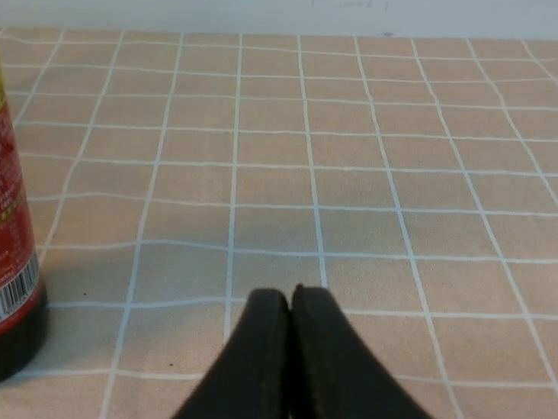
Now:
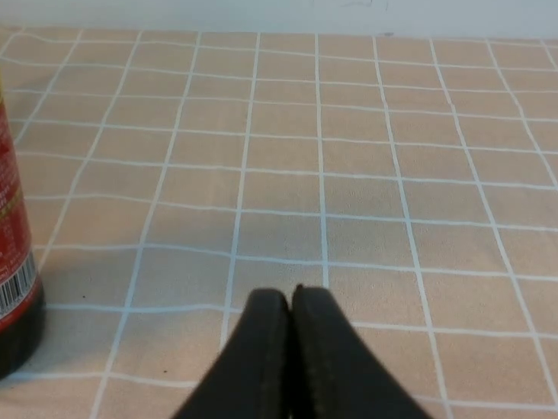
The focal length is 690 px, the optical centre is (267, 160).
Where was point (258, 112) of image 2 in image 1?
[245, 108]
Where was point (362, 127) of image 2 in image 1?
[349, 120]
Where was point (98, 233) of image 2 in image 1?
[95, 231]
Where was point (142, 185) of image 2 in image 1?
[135, 183]
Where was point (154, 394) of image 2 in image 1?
[162, 388]
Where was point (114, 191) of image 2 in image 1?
[108, 190]
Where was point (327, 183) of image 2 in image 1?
[317, 176]
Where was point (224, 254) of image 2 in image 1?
[221, 248]
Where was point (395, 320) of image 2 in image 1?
[393, 306]
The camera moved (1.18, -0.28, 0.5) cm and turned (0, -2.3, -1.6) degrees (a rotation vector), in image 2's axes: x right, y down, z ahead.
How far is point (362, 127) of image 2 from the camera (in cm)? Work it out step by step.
Same point in image 1: (349, 120)
Lens distortion: small
Without the rotation = (349, 120) rotated by (0, 2.3, 1.6) degrees = (378, 122)
Disparity in x = 378 − 362 = 16 px
Pixels from centre = 378 − 267 = 111 px
Depth = (focal length × move right − pixels from centre × move ahead) ÷ disparity = (690 × 1.18 − 111 × 0.5) ÷ 16 = (814.2 − 55.5) ÷ 16 = 758.7 ÷ 16 = 47.4 cm
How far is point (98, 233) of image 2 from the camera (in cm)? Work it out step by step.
Same point in image 1: (95, 231)
Lens distortion: small
Without the rotation = (95, 231) rotated by (0, 2.3, 1.6) degrees = (122, 226)
Disparity in x = 122 − 98 = 24 px
Pixels from centre = 122 − 267 = -145 px
Depth = (focal length × move right − pixels from centre × move ahead) ÷ disparity = (690 × 1.18 − (-145) × 0.5) ÷ 24 = (814.2 − (-72.5)) ÷ 24 = 886.7 ÷ 24 = 36.9 cm
